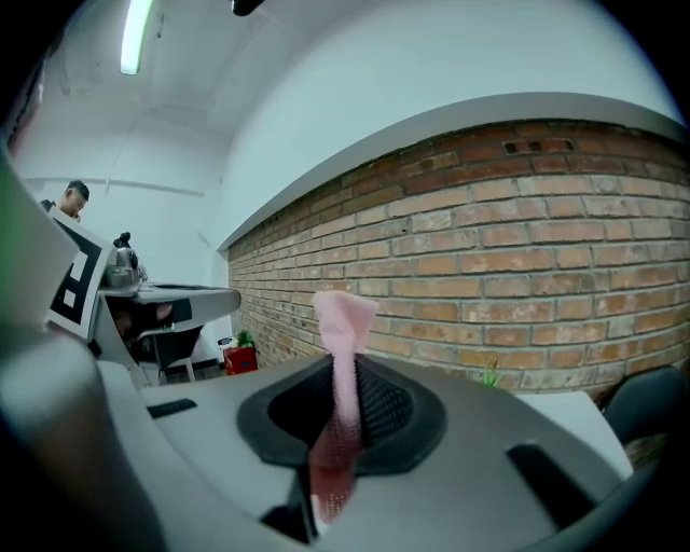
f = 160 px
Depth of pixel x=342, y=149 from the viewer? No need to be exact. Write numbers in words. Four hundred four millimetres.
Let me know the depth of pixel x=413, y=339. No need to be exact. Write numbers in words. Four hundred twenty-one millimetres.
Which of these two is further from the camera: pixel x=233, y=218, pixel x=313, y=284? Pixel x=233, y=218.
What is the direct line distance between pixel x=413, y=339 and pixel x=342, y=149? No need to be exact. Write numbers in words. Five hundred seventy-nine millimetres.
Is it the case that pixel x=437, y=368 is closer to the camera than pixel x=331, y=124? Yes.
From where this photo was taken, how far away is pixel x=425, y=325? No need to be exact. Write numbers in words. Four hundred three millimetres.
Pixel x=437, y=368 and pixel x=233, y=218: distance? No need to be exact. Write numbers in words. One thousand four hundred eighty-one millimetres.
